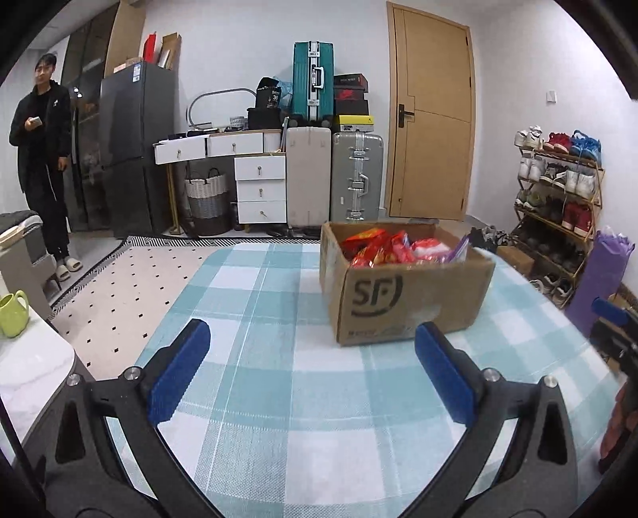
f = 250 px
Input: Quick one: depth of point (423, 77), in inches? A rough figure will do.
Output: The depth is 79 inches.
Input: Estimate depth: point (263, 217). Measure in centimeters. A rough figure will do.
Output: 202 centimeters, roughly.
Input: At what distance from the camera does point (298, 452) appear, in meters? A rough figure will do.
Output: The camera is 0.18 meters from point (298, 452).
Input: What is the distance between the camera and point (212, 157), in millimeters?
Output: Around 2000 millimeters.
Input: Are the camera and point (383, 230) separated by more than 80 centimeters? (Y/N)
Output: N.
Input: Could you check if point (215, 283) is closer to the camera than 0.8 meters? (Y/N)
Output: Y.
